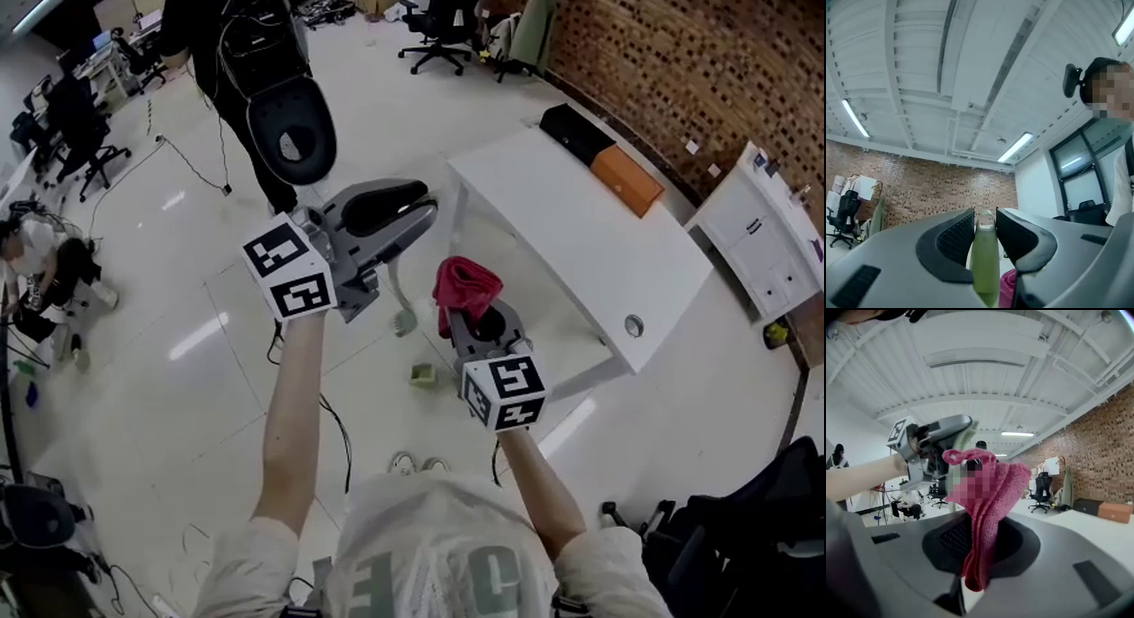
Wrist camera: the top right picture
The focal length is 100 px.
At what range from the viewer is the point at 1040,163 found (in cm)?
235.7

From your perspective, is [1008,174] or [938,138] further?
[1008,174]

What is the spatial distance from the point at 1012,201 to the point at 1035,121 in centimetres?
238.1

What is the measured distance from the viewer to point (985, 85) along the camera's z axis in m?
1.179

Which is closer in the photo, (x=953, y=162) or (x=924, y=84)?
(x=924, y=84)

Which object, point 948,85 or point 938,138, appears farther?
point 938,138

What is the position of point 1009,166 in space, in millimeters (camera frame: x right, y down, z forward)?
(1048, 440, 3403)

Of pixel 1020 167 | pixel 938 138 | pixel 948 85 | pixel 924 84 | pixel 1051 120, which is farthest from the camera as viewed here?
pixel 1020 167

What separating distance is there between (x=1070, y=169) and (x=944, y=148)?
3455mm

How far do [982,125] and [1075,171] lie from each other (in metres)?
2.228

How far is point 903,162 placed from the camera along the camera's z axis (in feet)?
7.956

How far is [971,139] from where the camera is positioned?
8.590 feet

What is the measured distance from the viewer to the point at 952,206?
227.8cm

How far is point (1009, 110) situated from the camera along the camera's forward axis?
186.6 centimetres

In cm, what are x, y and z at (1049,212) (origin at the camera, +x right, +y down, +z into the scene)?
(155.8, 131.3, 174.8)

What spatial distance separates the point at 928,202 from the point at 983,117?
2348mm

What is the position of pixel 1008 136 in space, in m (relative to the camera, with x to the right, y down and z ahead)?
(0.738, -0.460, 2.470)

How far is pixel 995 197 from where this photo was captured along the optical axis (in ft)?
9.041

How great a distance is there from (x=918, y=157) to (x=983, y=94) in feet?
8.020

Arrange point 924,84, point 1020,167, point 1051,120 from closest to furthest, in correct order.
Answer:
point 924,84
point 1051,120
point 1020,167

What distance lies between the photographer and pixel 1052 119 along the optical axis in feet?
6.294

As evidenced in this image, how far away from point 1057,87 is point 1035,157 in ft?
6.063

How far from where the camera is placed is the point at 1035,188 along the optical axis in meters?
2.371
